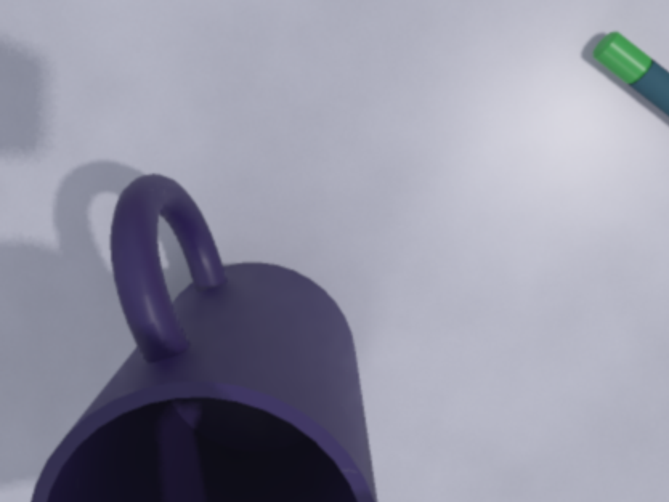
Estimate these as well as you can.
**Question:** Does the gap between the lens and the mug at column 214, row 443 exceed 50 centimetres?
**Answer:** no

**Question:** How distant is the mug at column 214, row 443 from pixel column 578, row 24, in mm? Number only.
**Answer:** 179

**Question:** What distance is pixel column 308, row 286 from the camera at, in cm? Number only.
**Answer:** 22.1

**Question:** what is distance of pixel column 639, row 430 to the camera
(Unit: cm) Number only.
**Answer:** 24.5

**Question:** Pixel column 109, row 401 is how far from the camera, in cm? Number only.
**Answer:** 12.7

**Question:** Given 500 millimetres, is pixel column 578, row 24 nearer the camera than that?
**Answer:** yes

